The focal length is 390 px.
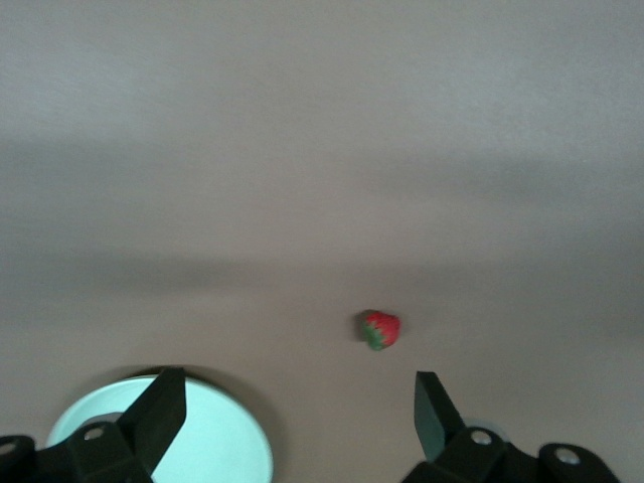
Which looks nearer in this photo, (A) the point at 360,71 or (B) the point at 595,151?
(A) the point at 360,71

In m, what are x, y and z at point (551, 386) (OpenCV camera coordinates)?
(0.228, 0.142, 0.389)

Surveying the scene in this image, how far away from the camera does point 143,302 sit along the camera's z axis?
0.34 metres

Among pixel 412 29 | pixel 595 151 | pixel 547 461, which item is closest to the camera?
pixel 547 461

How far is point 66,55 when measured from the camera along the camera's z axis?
0.28m

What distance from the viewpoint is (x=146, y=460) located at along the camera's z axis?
0.12m

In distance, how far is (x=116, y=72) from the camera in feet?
0.93

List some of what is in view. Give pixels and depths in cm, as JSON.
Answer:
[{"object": "pale mint-green round plate", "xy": [216, 453], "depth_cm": 37.9}]

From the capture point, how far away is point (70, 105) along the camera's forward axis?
0.29 metres

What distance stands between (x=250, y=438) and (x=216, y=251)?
183 mm

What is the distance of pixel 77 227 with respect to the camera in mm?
314

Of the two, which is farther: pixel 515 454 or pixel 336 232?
pixel 336 232

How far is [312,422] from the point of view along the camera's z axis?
38.1 centimetres

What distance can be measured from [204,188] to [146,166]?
1.86 inches

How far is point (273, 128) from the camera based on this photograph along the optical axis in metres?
0.30

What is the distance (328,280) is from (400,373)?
12.0 centimetres

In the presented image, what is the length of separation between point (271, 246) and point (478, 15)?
238mm

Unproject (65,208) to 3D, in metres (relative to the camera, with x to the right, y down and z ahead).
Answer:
(-0.207, -0.030, 0.309)
